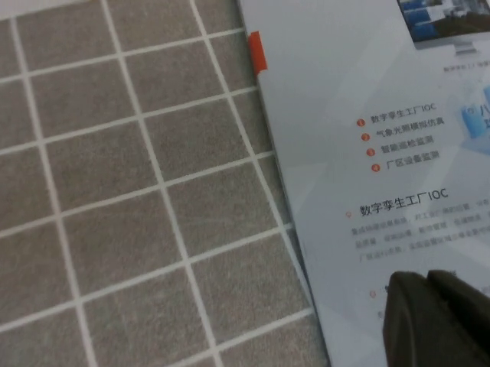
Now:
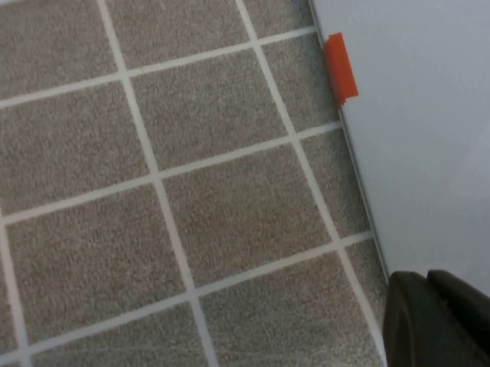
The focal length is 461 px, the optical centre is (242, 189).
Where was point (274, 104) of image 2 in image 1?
[216, 75]
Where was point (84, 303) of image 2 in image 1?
[95, 188]
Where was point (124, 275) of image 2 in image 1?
[119, 173]
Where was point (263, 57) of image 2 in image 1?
[210, 46]
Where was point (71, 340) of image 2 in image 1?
[87, 207]
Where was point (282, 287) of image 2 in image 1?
[217, 182]
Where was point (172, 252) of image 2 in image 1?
[149, 161]
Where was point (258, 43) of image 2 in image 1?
[207, 37]
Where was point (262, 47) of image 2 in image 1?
[210, 39]
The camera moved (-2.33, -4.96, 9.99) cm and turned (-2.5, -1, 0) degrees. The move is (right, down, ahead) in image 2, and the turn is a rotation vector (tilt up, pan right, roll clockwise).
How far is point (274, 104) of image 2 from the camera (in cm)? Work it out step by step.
In image 1: (216, 75)
Lens distortion: small
Without the rotation = (216, 75) rotated by (2.5, 1, 0) degrees = (224, 54)
Disparity in x = 224 - 274 = -50 px
Pixels from centre = 224 - 242 = -18 px
Depth = (focal length * move right - pixels from centre * move ahead) / disparity = (461 * (-2.33) - (-18) * 9.99) / (-50) = (-1074.13 - (-179.82)) / (-50) = -894.31 / (-50) = 17.9 cm
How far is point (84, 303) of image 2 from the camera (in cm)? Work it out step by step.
In image 1: (95, 188)
Lens distortion: small
Without the rotation = (95, 188) rotated by (2.5, 1, 0) degrees = (104, 168)
Disparity in y = 168 - 303 = -135 px
Pixels from centre = 168 - 189 = -21 px
Depth = (focal length * move down - pixels from centre * move ahead) / disparity = (461 * (-4.96) - (-21) * 9.99) / (-135) = (-2286.56 - (-209.79)) / (-135) = -2076.77 / (-135) = 15.4 cm
